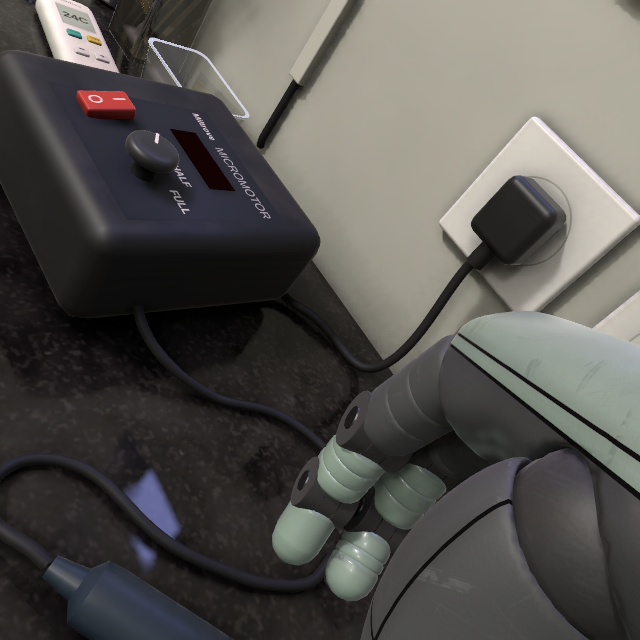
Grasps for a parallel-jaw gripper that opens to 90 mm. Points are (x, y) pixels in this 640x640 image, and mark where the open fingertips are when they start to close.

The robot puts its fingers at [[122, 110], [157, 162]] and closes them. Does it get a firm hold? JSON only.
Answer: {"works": false, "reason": "finger_hits_object"}

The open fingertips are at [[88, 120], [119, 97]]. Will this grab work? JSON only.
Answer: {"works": false, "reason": "slips"}

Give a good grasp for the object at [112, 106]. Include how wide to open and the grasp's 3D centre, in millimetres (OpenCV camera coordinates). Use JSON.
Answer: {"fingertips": [[90, 85], [119, 132]], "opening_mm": 38, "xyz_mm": [-112, -110, 313]}

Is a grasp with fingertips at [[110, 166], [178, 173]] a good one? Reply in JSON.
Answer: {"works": true}

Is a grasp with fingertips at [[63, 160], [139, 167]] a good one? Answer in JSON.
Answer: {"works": false, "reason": "finger_hits_object"}

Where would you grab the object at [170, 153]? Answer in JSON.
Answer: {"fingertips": [[97, 143], [189, 191]]}

